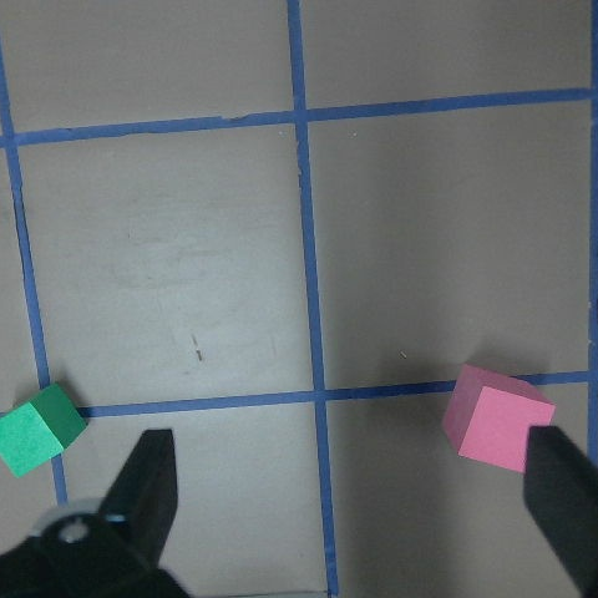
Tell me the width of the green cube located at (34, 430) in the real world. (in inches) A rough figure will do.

2 in

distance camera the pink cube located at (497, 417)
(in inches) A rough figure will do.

18 in

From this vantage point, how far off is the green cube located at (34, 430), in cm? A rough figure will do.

46 cm

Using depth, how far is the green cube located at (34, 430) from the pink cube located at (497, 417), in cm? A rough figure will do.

36 cm

